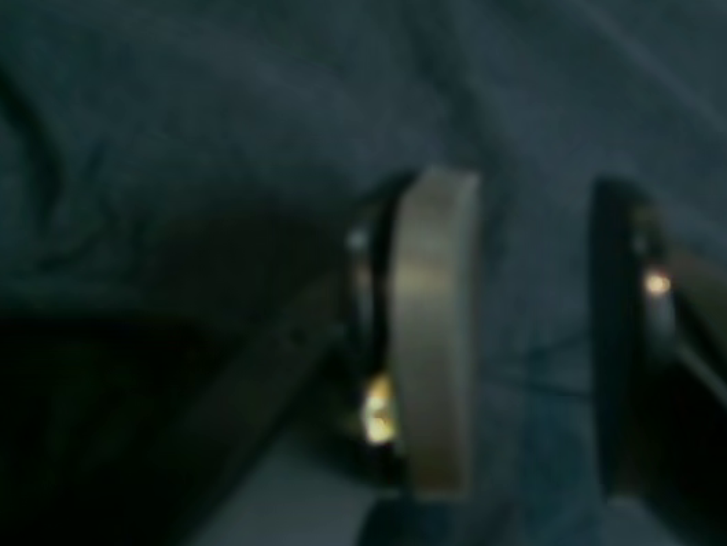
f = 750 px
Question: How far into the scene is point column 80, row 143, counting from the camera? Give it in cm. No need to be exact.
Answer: 16 cm

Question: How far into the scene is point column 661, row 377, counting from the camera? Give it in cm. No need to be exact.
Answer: 8 cm

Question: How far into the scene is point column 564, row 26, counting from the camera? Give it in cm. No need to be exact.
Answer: 19 cm

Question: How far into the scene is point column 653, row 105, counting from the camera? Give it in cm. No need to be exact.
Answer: 19 cm

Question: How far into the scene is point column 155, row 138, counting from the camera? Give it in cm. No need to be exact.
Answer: 17 cm

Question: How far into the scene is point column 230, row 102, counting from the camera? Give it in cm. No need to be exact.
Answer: 17 cm

